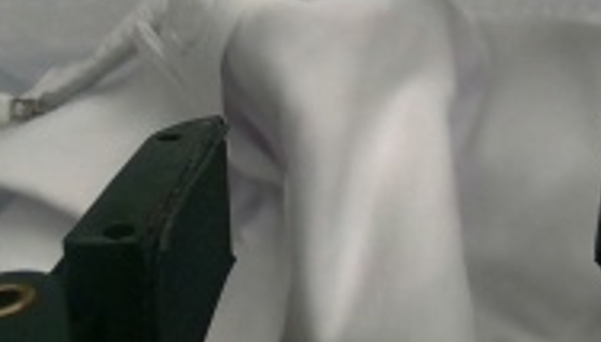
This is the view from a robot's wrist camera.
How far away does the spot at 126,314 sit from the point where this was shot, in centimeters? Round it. Looks like 7 centimeters.
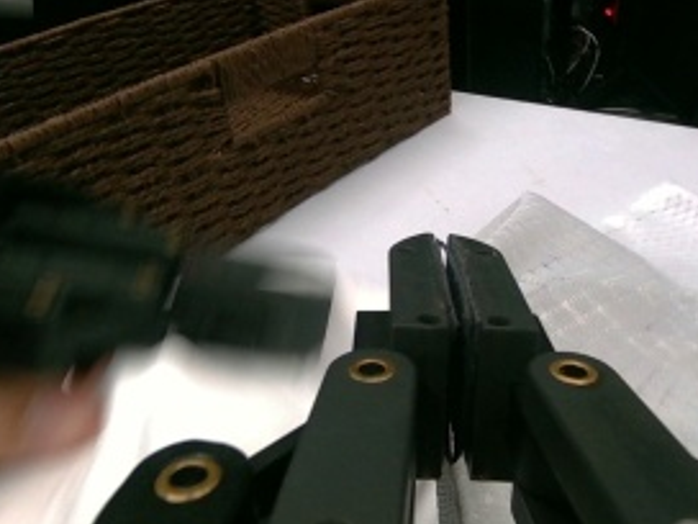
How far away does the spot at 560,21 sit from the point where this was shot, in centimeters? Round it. Looks like 162 centimeters.
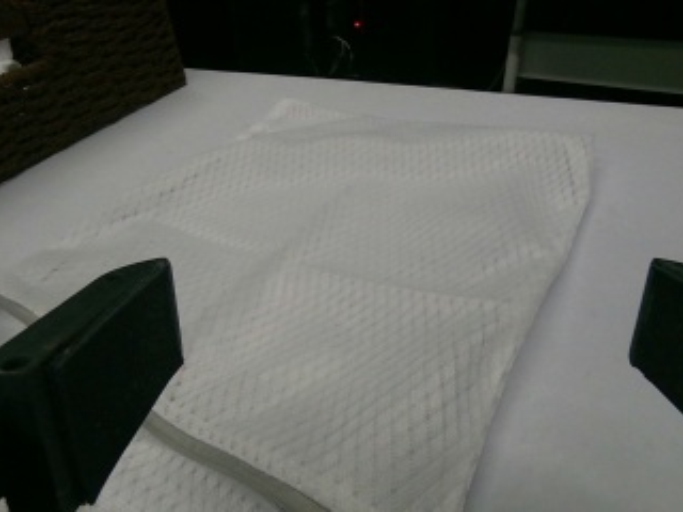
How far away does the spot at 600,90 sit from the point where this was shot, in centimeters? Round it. Looks like 143 centimeters.
